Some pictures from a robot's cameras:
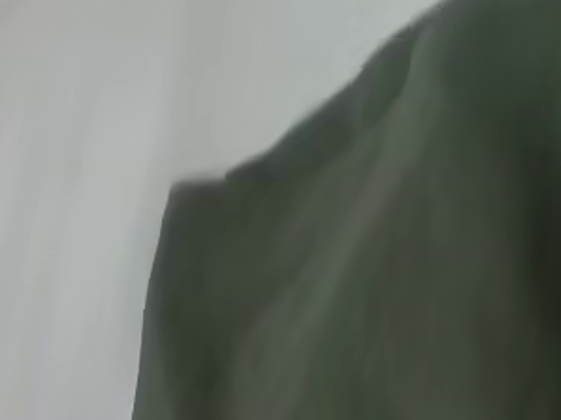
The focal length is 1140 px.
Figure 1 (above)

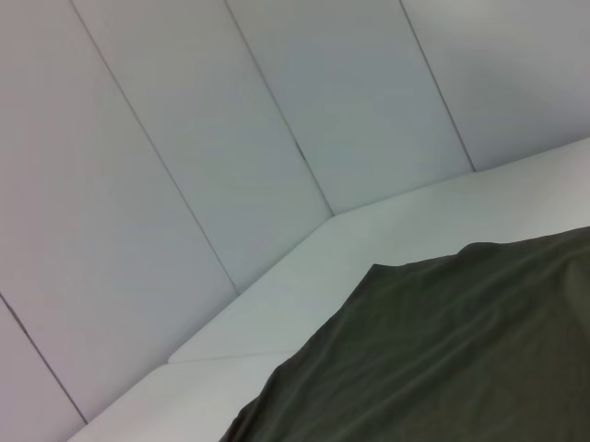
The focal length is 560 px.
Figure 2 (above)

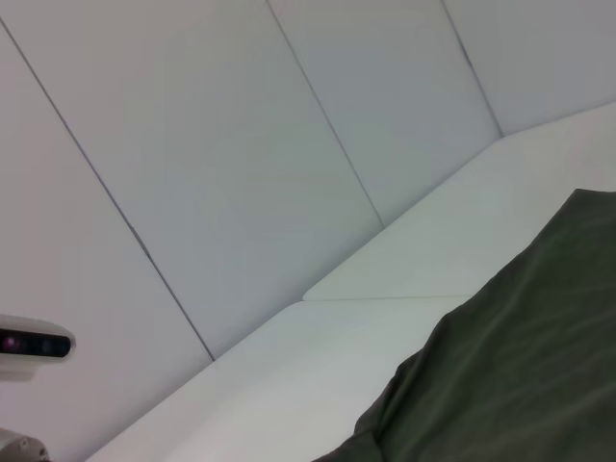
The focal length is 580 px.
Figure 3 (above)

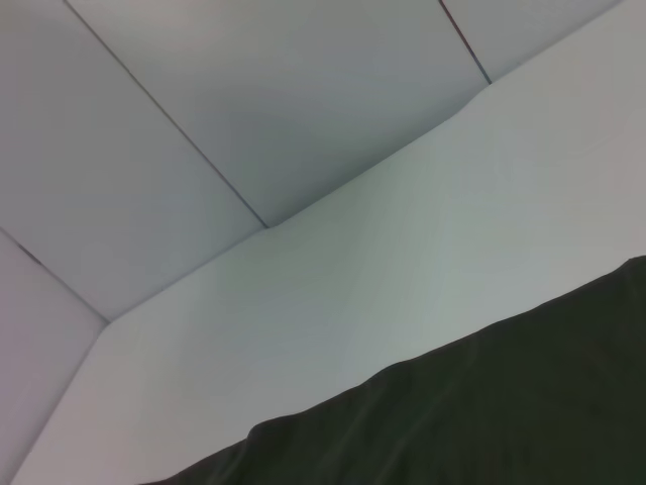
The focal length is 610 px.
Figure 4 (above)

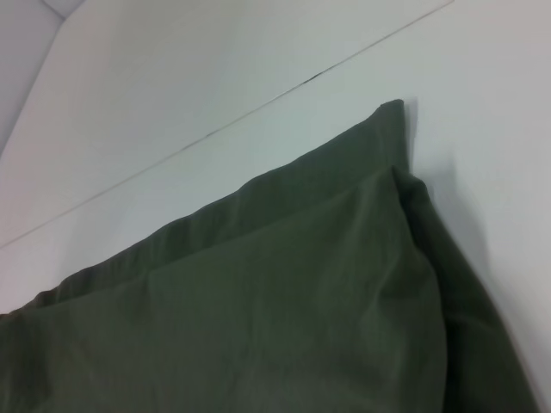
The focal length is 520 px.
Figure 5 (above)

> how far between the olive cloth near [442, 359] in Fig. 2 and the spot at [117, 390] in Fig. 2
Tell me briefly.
About 67.4 cm apart.
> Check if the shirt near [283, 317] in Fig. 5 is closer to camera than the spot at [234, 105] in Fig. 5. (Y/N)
Y
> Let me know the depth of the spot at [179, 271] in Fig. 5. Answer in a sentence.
The spot at [179, 271] in Fig. 5 sits about 38.3 cm away.
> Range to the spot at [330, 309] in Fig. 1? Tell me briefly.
35.6 cm.
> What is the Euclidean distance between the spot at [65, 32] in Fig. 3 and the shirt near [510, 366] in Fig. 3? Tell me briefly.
approx 71.7 cm
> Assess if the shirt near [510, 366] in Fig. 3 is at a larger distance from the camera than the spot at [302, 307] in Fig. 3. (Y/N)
N
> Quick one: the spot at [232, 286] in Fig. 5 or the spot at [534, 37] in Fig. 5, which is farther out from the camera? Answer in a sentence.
My answer is the spot at [232, 286] in Fig. 5.
